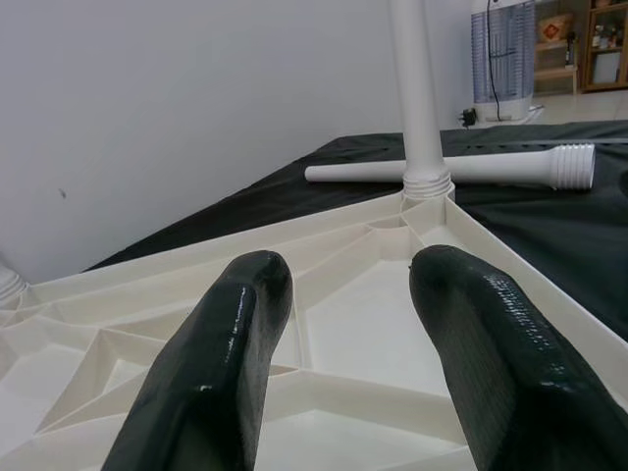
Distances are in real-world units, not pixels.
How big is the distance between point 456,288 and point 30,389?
0.35 metres

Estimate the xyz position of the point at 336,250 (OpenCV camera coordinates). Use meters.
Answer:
(0.018, 0.017, 0.399)

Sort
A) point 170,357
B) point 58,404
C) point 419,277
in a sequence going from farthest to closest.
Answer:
1. point 58,404
2. point 419,277
3. point 170,357

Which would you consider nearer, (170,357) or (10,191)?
(170,357)

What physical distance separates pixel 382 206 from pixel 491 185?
0.16 meters

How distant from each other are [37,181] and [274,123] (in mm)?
411

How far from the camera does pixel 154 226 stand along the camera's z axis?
0.59 m

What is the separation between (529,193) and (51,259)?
58.0cm

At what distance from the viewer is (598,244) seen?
0.34 metres

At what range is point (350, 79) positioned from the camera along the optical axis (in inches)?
35.14

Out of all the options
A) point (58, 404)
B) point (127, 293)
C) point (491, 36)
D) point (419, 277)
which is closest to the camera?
point (419, 277)

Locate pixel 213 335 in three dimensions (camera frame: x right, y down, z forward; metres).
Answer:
(-0.017, 0.016, 0.064)

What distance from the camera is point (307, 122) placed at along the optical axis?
0.82 metres

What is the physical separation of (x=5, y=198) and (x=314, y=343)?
40.7cm

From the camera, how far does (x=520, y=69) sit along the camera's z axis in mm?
1258

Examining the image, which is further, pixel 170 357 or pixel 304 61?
pixel 304 61

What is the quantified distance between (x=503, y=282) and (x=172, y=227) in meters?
0.59

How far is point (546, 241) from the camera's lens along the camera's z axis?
363mm

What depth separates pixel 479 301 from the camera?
2.78 inches

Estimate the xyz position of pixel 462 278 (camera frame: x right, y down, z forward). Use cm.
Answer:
(2.9, 0.9, 7.9)

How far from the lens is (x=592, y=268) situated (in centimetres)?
31.2

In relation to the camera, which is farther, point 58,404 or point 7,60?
point 7,60

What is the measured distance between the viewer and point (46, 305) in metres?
0.40
